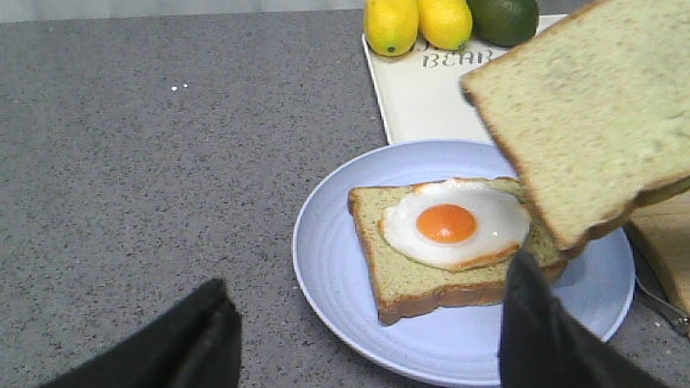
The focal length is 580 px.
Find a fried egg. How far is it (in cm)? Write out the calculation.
Location: (454, 225)
Edges: (380, 224), (528, 224)
Span in pixels = 528 - 380 = 148 px
True span ≈ 10.2 cm
Depth = focal length × true span / span in pixels = 580 × 10.2 / 148 = 40.0 cm
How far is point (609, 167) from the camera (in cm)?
28.2
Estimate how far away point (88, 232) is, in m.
0.440
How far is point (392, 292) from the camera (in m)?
0.370
